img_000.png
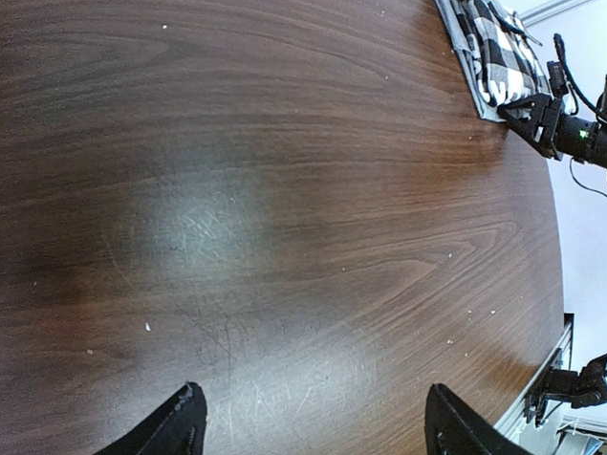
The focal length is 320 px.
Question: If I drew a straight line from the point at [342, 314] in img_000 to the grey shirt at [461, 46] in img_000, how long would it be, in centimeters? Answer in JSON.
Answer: {"estimate_cm": 38.7}

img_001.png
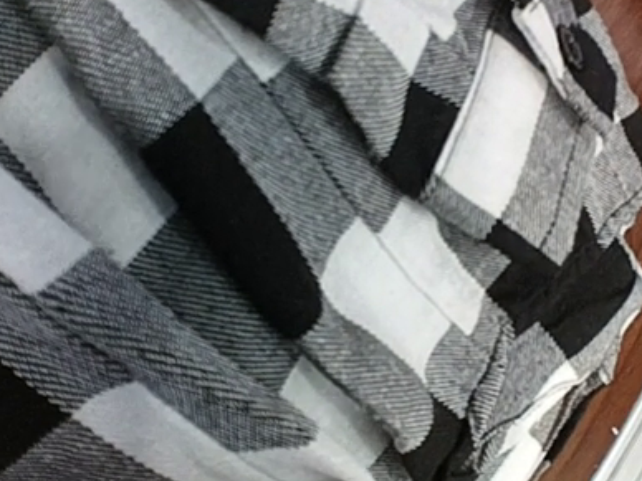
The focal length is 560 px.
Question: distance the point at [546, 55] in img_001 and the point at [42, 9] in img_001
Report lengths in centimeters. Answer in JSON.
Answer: {"estimate_cm": 10.4}

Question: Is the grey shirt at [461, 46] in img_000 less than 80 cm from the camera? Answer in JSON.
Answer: {"estimate": true}

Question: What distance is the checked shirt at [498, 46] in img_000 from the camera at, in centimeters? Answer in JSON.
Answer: {"estimate_cm": 34.0}

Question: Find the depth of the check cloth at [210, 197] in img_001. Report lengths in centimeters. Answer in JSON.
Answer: {"estimate_cm": 8.9}

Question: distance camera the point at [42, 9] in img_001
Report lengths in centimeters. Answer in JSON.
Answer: {"estimate_cm": 7.5}

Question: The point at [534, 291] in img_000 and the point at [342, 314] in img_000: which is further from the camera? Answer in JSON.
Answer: {"estimate": "point at [534, 291] in img_000"}

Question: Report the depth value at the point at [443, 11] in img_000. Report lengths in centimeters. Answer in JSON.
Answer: {"estimate_cm": 36.9}

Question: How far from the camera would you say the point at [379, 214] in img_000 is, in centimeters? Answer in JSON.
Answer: {"estimate_cm": 26.2}

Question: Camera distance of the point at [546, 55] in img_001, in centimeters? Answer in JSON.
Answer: {"estimate_cm": 11.5}

